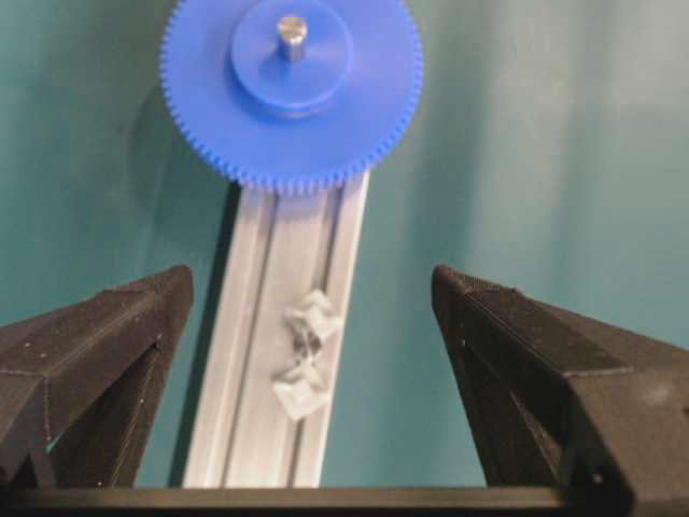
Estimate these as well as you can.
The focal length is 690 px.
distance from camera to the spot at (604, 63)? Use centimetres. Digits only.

36.3

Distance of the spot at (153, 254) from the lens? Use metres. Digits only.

0.335

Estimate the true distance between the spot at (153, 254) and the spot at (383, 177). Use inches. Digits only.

4.8

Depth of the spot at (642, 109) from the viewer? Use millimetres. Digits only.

358

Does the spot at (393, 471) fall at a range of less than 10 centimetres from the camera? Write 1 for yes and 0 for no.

0

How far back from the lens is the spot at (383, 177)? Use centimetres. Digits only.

35.0

